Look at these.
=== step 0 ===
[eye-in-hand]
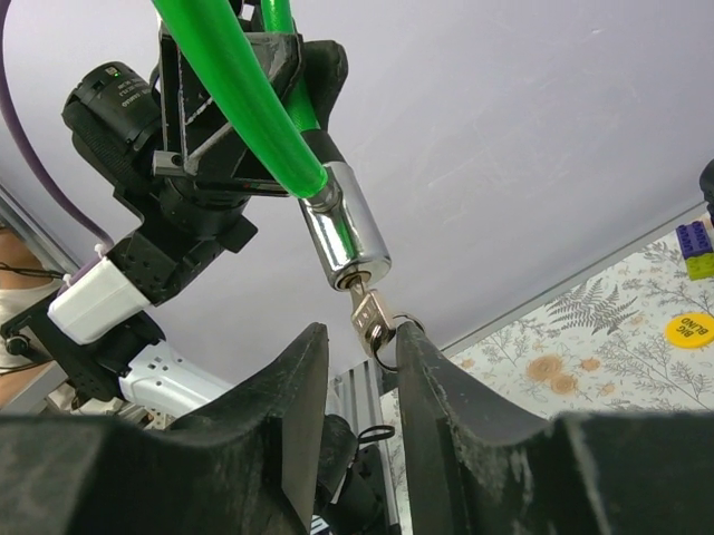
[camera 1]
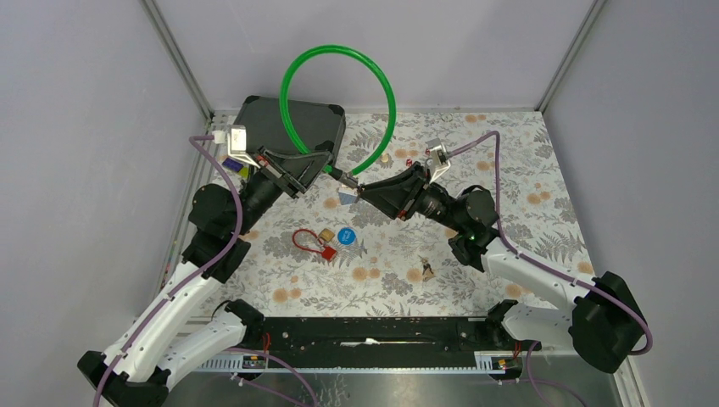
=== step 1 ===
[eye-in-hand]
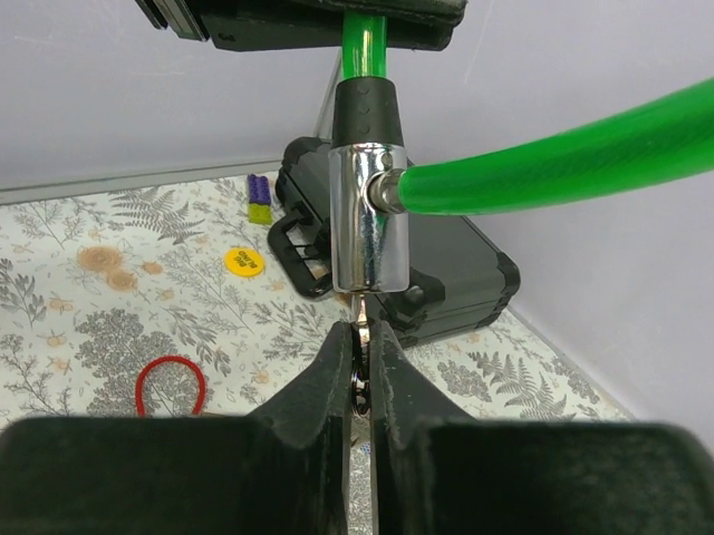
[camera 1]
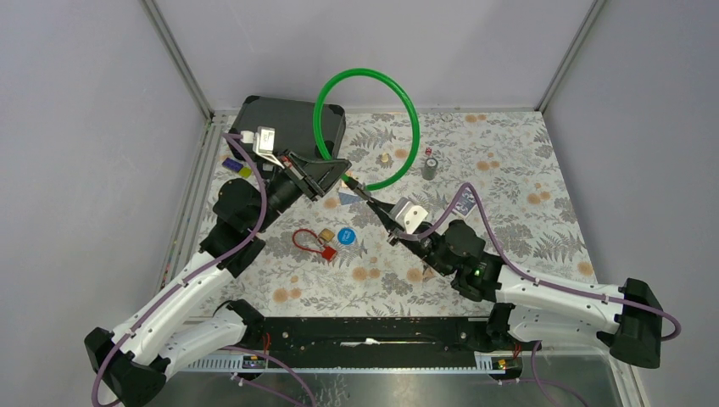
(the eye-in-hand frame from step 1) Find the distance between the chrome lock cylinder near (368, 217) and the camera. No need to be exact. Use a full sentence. The z-distance from the camera to the chrome lock cylinder near (368, 217) is 12 cm.
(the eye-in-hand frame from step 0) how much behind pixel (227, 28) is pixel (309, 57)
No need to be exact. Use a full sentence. Along the viewing axis, pixel (309, 57) lies beyond pixel (227, 28) by 8 cm.
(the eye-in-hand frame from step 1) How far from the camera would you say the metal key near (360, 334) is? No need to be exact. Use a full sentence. The metal key near (360, 334) is at a depth of 13 cm.
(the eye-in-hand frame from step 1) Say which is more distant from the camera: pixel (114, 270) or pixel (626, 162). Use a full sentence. Of the pair pixel (114, 270) and pixel (626, 162), the one farther out is pixel (114, 270).
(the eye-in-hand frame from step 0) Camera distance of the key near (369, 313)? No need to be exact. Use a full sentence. The camera sees the key near (369, 313) at a depth of 15 cm.
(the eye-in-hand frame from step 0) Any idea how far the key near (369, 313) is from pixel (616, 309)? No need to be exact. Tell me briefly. Straight-line distance, the key near (369, 313) to pixel (616, 309): 56 cm.
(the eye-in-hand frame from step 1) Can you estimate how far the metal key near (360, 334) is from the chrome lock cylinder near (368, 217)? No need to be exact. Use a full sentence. A straight line from the chrome lock cylinder near (368, 217) to the metal key near (360, 334) would be 3 cm long.
